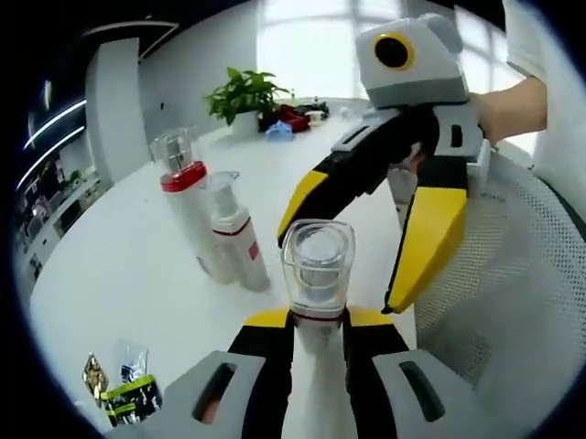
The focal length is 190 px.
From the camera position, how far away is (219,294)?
0.616 ft

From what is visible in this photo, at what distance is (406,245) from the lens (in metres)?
0.062

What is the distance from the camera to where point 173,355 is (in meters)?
0.121

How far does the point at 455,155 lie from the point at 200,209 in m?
0.178

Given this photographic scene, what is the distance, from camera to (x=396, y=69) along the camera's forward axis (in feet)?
0.293

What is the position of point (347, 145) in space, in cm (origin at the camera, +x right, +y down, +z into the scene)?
(2.4, -5.4, 12.3)

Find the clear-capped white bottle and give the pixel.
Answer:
[317, 274]

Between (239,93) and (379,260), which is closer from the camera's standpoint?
(379,260)

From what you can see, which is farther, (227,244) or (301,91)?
(301,91)

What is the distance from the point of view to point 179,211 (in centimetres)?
13.6

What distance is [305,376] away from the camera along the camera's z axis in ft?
0.407

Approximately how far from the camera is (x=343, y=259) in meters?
0.074

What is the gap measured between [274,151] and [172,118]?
2.716m

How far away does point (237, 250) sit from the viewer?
5.73 inches

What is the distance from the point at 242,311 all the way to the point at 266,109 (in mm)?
903

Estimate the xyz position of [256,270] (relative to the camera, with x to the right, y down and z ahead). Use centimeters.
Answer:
(-5.3, 4.2, 17.6)

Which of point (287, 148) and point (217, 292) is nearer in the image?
point (217, 292)

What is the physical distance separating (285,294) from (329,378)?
0.320ft
